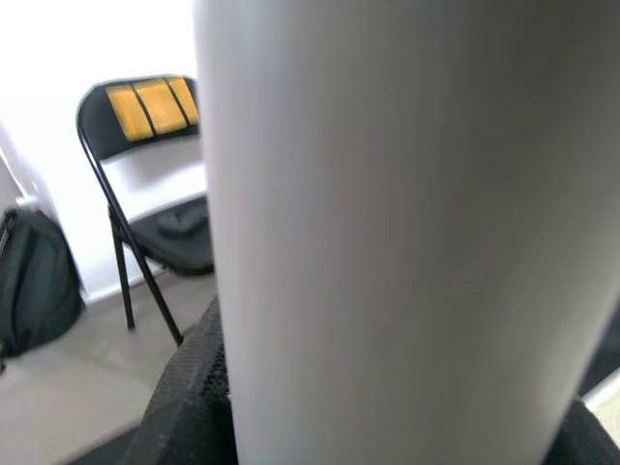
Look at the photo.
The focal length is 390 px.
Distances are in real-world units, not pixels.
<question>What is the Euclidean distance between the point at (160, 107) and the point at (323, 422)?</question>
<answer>About 1.039 m.</answer>
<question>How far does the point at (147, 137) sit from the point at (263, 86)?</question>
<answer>About 1.008 m.</answer>
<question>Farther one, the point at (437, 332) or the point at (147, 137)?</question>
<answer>The point at (147, 137).</answer>
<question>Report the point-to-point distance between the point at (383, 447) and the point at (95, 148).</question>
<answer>About 0.987 m.</answer>
